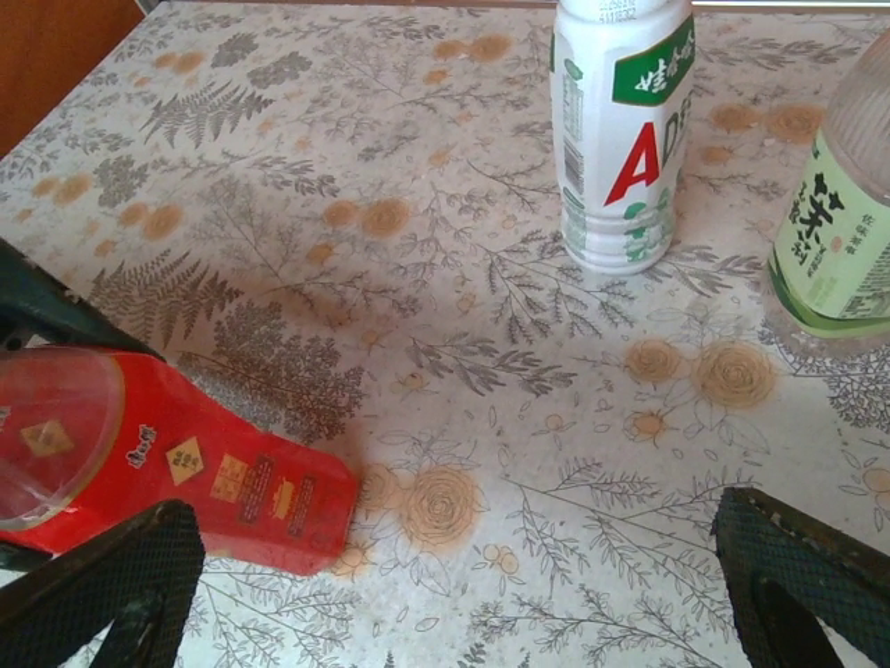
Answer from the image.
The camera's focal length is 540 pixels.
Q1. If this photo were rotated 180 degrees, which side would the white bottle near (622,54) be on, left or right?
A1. left

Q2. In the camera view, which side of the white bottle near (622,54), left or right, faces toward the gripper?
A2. left

